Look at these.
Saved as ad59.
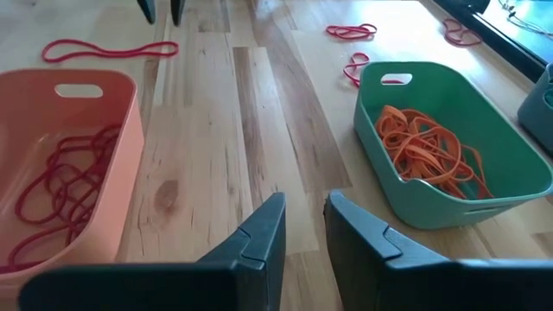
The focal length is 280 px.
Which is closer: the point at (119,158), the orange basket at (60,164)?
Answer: the point at (119,158)
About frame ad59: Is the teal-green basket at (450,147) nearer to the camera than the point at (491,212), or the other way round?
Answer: the point at (491,212)
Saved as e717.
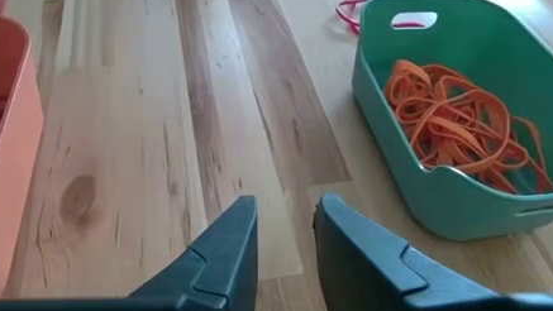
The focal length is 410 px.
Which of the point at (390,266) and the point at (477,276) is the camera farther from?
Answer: the point at (477,276)
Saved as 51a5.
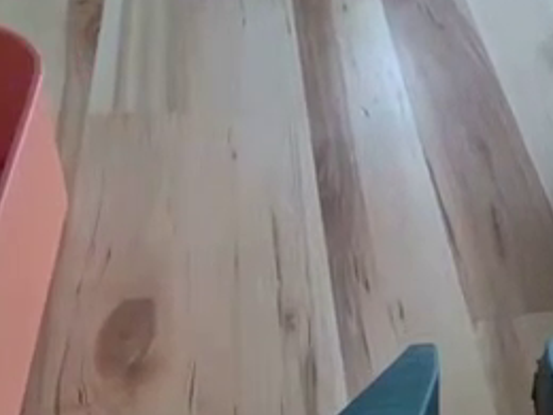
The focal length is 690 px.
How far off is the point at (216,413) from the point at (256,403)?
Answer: 1.2 centimeters
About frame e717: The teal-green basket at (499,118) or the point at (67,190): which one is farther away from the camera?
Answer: the teal-green basket at (499,118)
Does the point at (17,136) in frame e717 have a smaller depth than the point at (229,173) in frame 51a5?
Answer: yep
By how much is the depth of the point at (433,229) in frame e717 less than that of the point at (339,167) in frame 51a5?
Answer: 5.3 centimeters
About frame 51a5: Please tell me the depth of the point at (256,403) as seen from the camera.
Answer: 20.9 centimeters
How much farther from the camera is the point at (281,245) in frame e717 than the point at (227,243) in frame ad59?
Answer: 14.8 centimeters
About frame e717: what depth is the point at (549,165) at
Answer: 24.5 centimeters
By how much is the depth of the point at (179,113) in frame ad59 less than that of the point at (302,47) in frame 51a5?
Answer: 4.9 centimeters
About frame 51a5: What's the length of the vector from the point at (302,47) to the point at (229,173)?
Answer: 8.5 centimeters
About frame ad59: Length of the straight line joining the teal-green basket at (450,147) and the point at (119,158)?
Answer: 26.0 centimeters
